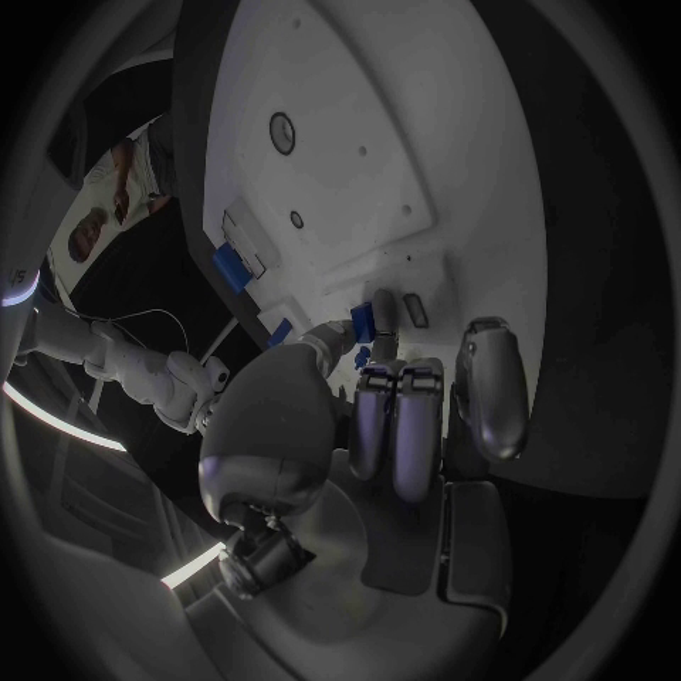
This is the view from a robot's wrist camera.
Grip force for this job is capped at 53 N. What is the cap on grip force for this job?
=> 53 N
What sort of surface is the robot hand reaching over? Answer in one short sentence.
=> It is reaching over a pale, smooth work surface.
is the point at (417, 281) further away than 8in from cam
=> no
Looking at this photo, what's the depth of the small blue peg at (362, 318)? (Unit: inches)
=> around 5.5in
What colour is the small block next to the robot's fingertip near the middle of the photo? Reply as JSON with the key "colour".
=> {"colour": "blue"}
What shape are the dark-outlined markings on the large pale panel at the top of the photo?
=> Round rings or ovals
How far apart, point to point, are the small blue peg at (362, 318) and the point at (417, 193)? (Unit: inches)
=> around 3.1in
